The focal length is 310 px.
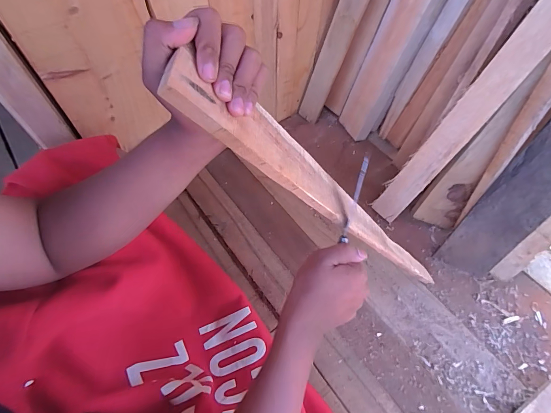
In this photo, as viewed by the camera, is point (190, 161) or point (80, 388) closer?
point (190, 161)

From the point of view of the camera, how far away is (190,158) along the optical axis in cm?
29.1

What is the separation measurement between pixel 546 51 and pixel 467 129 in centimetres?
13.8

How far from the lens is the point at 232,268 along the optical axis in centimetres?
61.6

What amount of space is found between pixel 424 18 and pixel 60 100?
0.665 meters

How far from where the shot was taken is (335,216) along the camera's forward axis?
363 millimetres

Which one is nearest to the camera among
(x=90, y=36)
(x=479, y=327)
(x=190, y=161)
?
(x=190, y=161)

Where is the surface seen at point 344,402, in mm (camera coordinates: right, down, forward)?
(113, 320, 503)

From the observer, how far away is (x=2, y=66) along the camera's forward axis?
394 millimetres

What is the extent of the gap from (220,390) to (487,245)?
0.522 metres

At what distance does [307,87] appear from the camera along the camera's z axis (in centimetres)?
80.5

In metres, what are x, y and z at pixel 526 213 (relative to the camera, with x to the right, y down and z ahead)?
(0.416, 0.012, 0.510)

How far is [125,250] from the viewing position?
41.2 centimetres

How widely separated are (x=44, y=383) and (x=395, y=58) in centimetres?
79.9

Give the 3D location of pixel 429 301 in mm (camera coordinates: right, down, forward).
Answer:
(299, 185, 598)

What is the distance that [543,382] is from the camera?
0.532 m

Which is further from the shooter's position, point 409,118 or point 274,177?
point 409,118

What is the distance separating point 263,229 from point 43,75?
44.5 centimetres

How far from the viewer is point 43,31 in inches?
15.70

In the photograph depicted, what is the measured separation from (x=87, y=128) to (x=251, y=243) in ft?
1.191

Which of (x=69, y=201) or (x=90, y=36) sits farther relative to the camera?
(x=90, y=36)

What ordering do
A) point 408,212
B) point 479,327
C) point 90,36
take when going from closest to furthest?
1. point 90,36
2. point 479,327
3. point 408,212

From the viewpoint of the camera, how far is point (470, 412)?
19.77 inches
